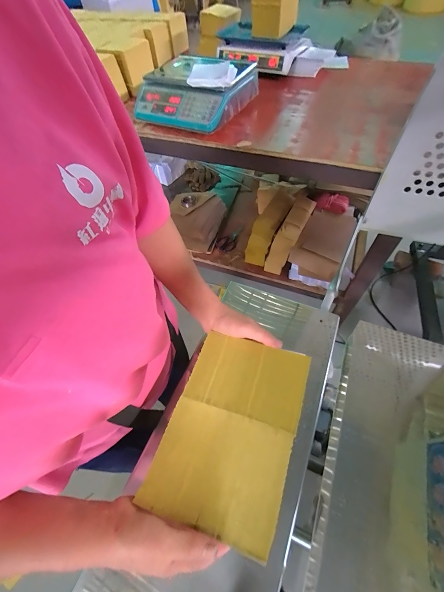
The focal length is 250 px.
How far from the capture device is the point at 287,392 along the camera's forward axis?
350 mm

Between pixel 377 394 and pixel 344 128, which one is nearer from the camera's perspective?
pixel 344 128

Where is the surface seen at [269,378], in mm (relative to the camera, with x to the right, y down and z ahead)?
(68, 118, 361)

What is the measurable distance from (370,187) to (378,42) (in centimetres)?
202.3

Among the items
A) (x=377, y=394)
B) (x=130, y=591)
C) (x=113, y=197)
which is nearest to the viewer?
(x=113, y=197)

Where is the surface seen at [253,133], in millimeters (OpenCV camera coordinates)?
(95, -490, 758)

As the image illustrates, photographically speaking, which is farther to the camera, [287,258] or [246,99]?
[287,258]

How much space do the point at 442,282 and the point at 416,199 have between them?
47.85 inches

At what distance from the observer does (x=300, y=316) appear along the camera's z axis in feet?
2.657

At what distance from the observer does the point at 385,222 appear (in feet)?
1.777

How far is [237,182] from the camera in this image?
1.446m

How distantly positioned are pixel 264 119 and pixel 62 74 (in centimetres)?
82.3

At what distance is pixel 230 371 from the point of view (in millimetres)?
373

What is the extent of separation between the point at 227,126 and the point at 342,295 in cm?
74.5

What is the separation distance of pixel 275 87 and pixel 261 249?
1.920ft

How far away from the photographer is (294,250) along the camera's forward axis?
0.943 metres

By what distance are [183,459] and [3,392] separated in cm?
22.9

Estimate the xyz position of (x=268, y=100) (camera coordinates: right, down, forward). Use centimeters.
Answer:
(16.2, -68.1, 87.6)

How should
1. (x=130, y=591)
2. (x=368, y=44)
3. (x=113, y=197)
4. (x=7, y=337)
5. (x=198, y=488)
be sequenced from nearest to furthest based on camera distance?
1. (x=7, y=337)
2. (x=113, y=197)
3. (x=198, y=488)
4. (x=130, y=591)
5. (x=368, y=44)

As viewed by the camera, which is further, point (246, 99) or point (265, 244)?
point (265, 244)

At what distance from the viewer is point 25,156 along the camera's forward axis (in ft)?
0.492

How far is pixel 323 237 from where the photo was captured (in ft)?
3.221

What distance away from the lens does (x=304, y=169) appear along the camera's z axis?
68.6 cm
